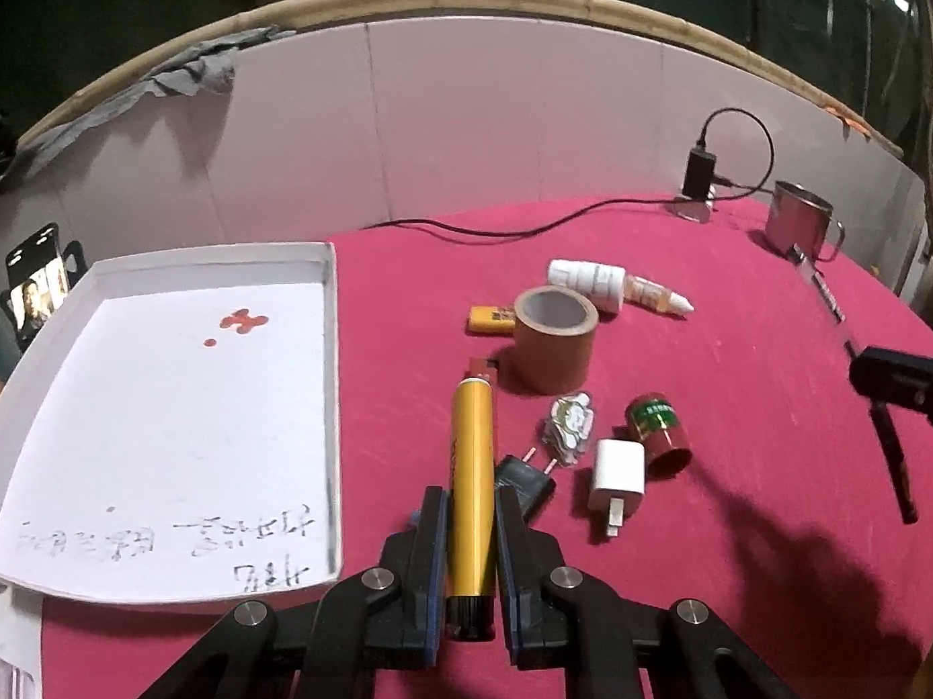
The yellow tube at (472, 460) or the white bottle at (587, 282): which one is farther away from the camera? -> the white bottle
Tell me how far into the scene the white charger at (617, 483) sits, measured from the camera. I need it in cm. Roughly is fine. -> 18 centimeters
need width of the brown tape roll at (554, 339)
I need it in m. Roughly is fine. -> 0.05 meters
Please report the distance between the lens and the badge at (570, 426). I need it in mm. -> 220 millimeters
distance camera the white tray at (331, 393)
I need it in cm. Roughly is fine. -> 23 centimeters
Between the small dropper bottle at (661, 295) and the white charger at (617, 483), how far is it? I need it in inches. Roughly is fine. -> 8 inches
